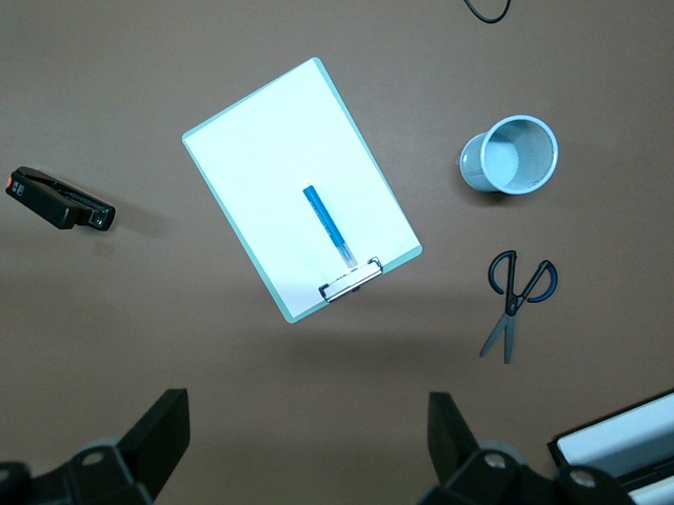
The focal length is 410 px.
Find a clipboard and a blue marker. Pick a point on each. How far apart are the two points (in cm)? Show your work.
Clipboard: at (286, 139), depth ≈ 56.7 cm
Blue marker: at (310, 192), depth ≈ 56.0 cm
Gap across the image ≈ 8.2 cm
Depth gap = 56.7 - 56.0 = 0.7 cm
Total distance = √(gap across the image² + depth gap²) = √(8.2² + 0.7²) = 8.2 cm
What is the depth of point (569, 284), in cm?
57.6
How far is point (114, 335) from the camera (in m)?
0.60
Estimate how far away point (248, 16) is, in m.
0.55
